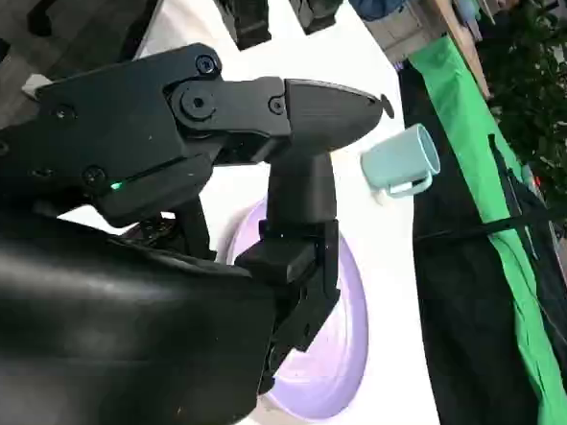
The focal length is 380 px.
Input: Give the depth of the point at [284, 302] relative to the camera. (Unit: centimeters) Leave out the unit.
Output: 10.3
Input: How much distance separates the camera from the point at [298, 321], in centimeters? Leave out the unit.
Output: 10.5
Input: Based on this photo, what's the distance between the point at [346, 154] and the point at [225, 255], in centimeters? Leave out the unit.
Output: 26.1
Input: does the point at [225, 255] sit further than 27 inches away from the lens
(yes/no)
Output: no
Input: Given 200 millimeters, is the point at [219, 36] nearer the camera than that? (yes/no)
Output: no
